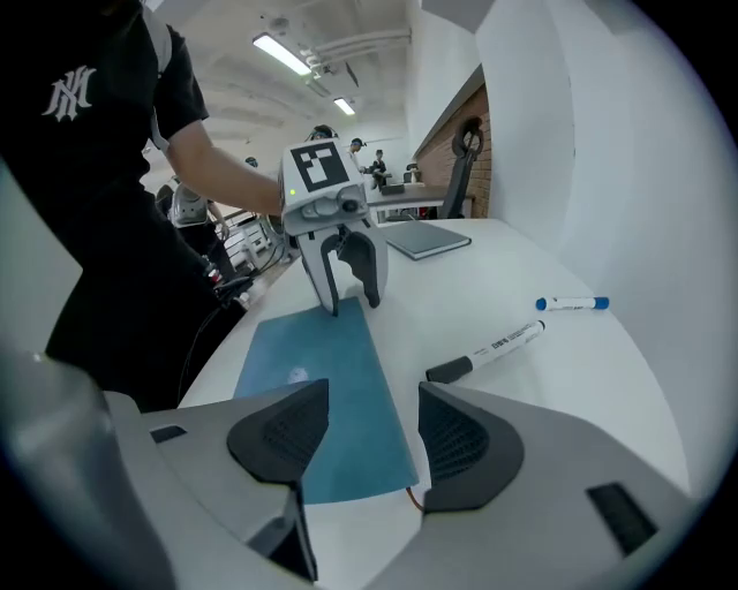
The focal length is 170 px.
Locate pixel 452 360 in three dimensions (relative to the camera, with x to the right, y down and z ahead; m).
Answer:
(0.080, 0.060, 0.153)

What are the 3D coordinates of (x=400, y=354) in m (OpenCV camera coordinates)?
(0.031, 0.057, 0.170)

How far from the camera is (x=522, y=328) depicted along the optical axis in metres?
0.149

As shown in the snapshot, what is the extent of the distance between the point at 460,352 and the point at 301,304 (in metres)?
0.225

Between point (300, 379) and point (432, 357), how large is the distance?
13.0 cm

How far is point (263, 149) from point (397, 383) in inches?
187.01

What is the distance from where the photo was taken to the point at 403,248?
1.151 feet

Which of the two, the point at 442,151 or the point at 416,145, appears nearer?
the point at 442,151

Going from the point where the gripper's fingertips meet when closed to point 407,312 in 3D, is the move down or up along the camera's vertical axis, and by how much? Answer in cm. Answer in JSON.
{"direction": "up", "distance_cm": 3.4}

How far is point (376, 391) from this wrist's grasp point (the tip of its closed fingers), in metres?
0.041

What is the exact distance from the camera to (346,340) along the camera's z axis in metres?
0.186

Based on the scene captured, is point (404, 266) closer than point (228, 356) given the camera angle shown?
No

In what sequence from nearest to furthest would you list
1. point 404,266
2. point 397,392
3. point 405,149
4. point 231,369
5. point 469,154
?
1. point 397,392
2. point 231,369
3. point 404,266
4. point 469,154
5. point 405,149

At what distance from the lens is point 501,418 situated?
4.5 centimetres

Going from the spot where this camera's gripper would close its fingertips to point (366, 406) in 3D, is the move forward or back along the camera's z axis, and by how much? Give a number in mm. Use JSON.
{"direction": "forward", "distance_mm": 20}

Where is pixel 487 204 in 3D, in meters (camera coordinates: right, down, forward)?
(0.758, -0.601, 0.921)

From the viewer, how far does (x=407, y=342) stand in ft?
0.590

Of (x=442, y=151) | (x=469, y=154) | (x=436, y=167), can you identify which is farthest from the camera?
(x=436, y=167)

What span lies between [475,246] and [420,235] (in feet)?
0.421

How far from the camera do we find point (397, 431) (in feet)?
0.353

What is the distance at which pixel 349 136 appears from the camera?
388.9cm

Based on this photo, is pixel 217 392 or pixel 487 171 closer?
pixel 217 392

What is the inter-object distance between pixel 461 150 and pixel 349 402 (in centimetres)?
94.0

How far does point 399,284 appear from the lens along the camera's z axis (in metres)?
0.268

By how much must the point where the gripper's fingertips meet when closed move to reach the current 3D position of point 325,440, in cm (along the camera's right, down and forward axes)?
(-2.6, 5.4, 0.0)

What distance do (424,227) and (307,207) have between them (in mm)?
353

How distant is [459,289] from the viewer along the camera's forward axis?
23.4cm
